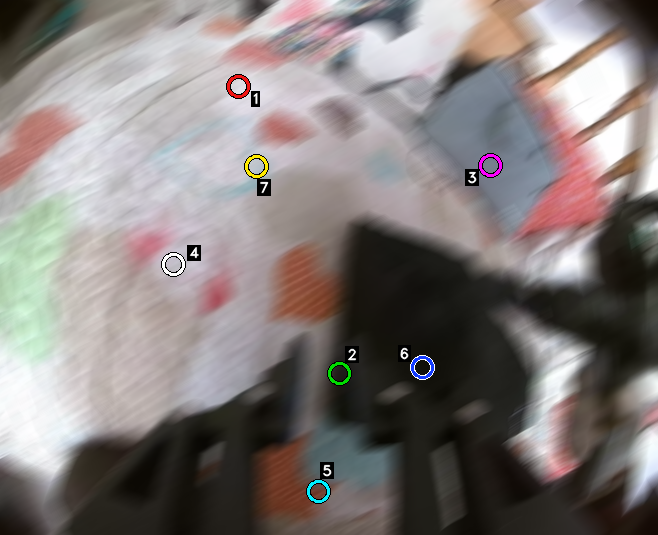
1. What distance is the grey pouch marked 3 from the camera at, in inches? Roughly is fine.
17 inches.
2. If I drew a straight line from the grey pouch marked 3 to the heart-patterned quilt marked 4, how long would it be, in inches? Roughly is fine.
23 inches.
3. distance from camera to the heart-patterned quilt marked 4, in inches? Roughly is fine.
5 inches.
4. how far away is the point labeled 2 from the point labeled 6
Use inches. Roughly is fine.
3 inches.
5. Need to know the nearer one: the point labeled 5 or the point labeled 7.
The point labeled 5.
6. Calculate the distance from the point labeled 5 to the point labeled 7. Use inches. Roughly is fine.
10 inches.
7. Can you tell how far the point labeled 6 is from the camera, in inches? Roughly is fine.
7 inches.
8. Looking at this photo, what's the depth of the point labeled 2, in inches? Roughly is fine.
6 inches.
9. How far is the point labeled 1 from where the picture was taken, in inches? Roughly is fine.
8 inches.
